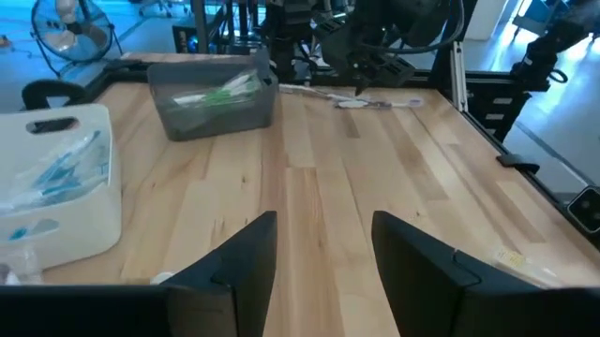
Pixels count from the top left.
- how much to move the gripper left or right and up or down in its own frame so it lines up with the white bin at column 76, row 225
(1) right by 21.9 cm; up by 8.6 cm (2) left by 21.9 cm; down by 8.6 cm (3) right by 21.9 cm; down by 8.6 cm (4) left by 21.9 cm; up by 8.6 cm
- (2) left by 21.9 cm; down by 8.6 cm
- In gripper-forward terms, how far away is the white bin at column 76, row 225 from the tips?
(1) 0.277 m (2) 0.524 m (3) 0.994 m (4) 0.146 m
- (4) 0.146 m
